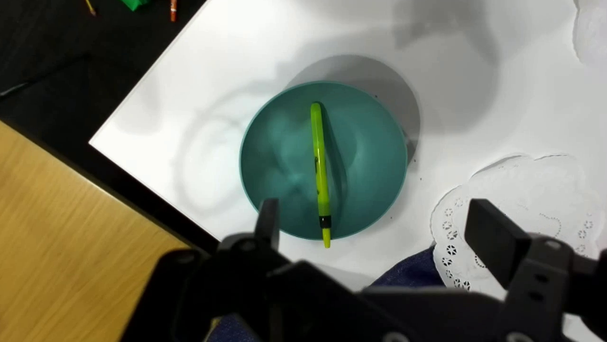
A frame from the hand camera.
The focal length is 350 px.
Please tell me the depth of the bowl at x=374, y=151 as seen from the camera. 39.6 cm
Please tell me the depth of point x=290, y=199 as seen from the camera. 40.9 cm
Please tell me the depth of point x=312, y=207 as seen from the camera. 41.5 cm
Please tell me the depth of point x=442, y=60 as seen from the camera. 38.7 cm
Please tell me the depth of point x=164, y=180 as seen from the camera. 40.5 cm
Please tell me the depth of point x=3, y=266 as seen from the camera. 42.3 cm
